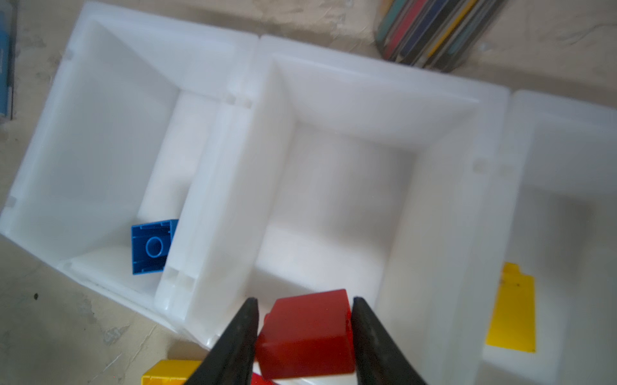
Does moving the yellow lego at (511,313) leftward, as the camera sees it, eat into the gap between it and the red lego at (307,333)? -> yes
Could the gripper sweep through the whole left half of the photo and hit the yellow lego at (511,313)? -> no
